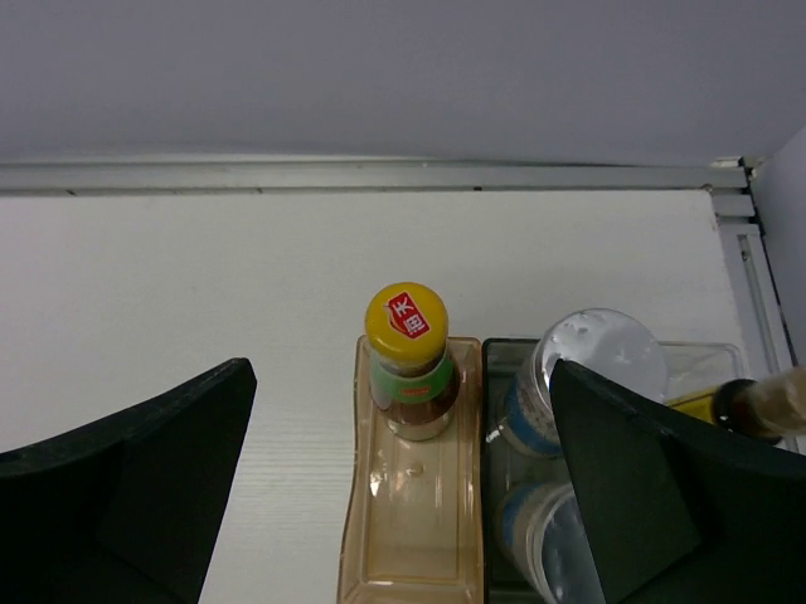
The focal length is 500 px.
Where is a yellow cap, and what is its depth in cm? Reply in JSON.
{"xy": [407, 315], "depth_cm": 19.0}
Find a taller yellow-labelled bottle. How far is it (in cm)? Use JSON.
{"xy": [765, 409], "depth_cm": 22.3}
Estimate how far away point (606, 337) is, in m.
0.225
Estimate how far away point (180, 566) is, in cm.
10.3
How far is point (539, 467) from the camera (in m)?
0.340
